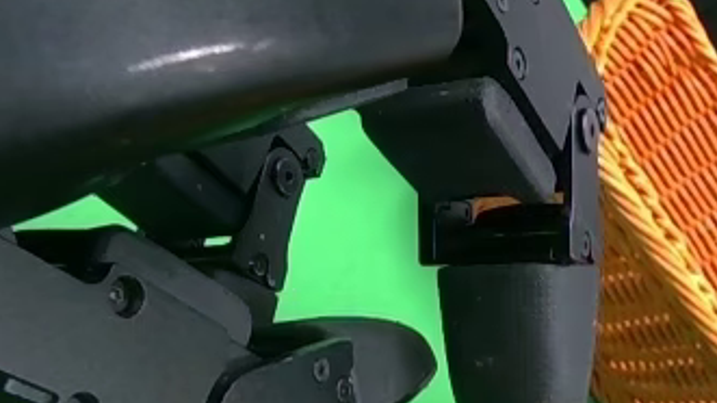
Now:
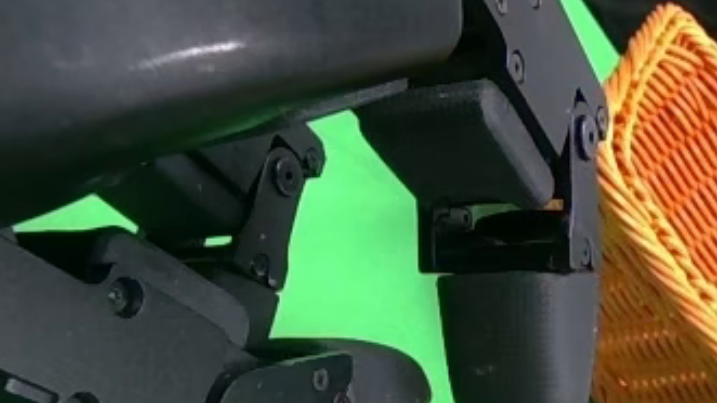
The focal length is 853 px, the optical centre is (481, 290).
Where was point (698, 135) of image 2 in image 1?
[666, 90]
